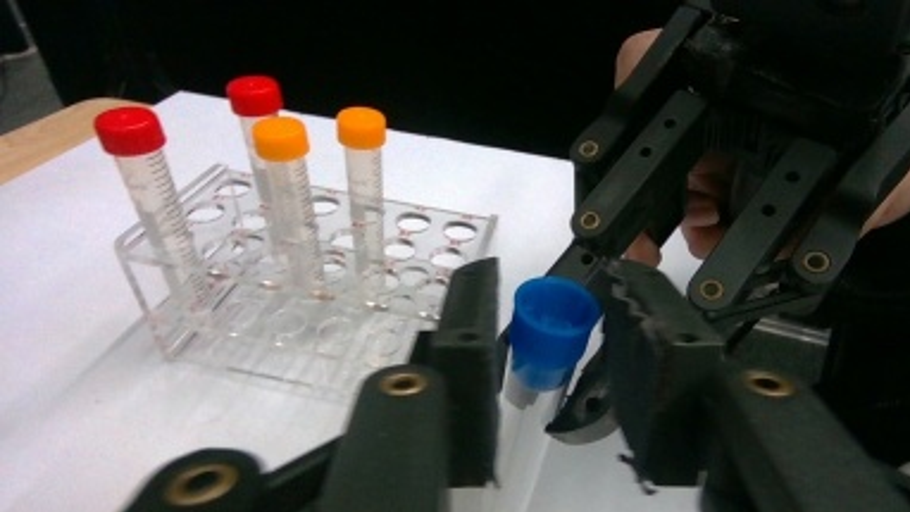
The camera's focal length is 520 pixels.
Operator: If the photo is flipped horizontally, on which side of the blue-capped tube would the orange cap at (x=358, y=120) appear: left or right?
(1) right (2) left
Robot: (1)
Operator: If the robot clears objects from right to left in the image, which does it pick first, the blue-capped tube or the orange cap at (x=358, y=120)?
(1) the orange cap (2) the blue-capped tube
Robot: (2)
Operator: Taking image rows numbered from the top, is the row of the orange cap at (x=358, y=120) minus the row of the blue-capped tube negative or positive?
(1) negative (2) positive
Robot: (1)
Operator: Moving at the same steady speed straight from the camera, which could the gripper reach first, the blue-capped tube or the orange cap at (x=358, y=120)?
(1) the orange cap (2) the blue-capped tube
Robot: (2)
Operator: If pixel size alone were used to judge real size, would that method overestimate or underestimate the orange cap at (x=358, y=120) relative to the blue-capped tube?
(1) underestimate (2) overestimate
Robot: (1)
